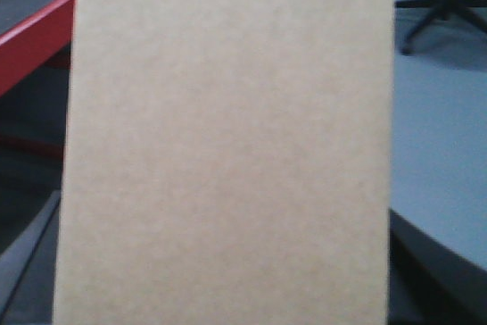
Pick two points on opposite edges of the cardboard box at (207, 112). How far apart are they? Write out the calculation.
Actual size ≈ 5.4 cm
Opposite edges: (68, 109), (390, 116)
Apparent size = √((390 - 68)² + (116 - 109)²) = 322 px
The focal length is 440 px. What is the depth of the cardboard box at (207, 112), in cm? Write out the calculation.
Distance = focal length × actual size / apparent size = 440 × 5.4 / 322 = 7.4 cm
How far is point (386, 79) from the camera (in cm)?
7.2
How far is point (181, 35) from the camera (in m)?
0.075
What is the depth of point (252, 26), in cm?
7.5
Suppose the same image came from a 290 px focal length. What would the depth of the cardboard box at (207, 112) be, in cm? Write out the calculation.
Distance = focal length × actual size / apparent size = 290 × 5.4 / 322 = 4.9 cm
